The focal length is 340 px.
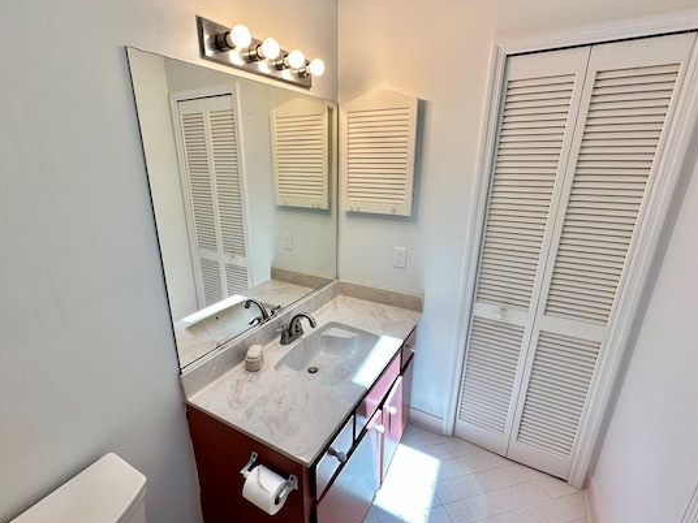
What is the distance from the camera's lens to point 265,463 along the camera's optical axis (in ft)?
3.40

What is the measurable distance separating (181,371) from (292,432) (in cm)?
44

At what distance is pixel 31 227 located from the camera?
732 millimetres

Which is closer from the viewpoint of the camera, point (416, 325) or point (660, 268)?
point (660, 268)

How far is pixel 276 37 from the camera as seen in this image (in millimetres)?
1356

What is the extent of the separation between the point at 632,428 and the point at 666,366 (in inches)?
13.7

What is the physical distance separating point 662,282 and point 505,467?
1.22 metres

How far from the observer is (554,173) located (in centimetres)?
147

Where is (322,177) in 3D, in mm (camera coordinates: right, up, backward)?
(-150, 439, -1797)

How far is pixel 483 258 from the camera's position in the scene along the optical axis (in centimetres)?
169

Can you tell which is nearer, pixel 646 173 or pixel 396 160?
pixel 646 173

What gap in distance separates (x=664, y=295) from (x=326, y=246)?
4.75 feet

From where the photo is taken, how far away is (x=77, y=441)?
0.87 metres

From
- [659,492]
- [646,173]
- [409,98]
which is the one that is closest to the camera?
[659,492]

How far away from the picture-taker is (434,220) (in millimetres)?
1737

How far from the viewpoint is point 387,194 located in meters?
1.75

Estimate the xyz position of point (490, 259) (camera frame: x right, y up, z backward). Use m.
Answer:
(0.67, 0.01, -1.68)

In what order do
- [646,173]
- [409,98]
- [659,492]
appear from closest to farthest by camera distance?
[659,492] < [646,173] < [409,98]

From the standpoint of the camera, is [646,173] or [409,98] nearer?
[646,173]

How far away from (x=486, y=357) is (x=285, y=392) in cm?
113

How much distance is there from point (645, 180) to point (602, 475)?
133cm

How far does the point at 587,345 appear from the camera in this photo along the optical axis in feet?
5.23

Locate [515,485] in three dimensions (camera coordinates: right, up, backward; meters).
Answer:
(0.85, -1.16, -1.80)
